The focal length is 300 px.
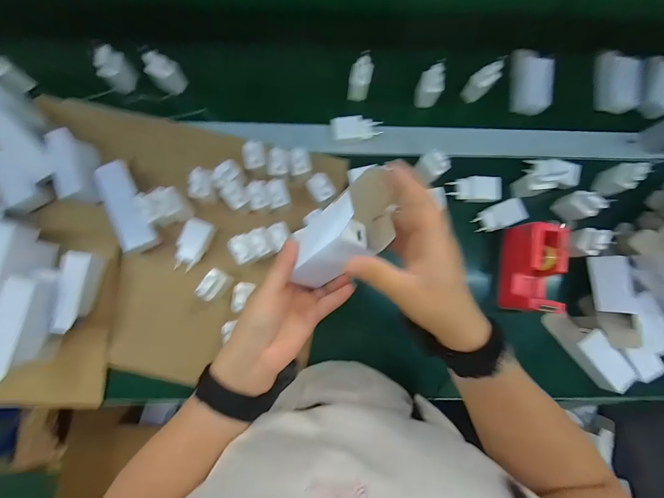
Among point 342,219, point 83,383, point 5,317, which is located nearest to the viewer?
point 342,219

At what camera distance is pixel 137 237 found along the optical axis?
1.408 ft

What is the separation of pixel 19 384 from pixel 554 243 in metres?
0.762

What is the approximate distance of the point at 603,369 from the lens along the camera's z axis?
1.450ft

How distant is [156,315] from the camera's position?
45.9cm

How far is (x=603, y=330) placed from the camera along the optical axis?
1.470 feet

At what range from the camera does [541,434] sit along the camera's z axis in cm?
24.8

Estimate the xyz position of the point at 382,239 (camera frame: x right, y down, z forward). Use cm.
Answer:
(4.2, -0.8, 24.7)

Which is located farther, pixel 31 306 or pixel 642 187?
pixel 642 187

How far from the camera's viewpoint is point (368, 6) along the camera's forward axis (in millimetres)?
725

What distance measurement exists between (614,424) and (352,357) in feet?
2.408

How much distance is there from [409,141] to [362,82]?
0.150 meters

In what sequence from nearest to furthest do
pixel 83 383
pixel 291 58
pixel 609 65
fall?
pixel 83 383 < pixel 609 65 < pixel 291 58

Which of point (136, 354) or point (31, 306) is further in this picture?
point (136, 354)

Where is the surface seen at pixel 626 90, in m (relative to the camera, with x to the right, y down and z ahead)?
(0.514, -0.276, 0.515)

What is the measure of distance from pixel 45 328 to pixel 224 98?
1.825 feet

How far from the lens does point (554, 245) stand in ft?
1.398

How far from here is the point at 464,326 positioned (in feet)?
0.738

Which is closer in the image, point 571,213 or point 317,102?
point 571,213

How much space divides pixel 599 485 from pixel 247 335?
1.034 feet

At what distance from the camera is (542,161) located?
506mm

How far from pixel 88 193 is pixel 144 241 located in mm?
111

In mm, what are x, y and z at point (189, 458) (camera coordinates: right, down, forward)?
(-118, 175, 246)
